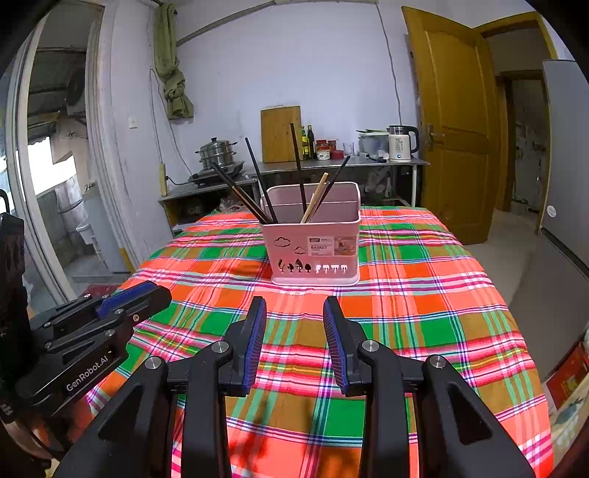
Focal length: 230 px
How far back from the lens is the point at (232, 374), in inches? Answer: 2.5
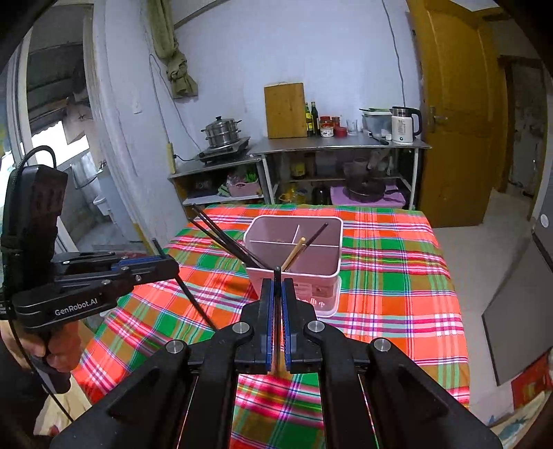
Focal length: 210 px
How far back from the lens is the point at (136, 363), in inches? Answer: 11.3
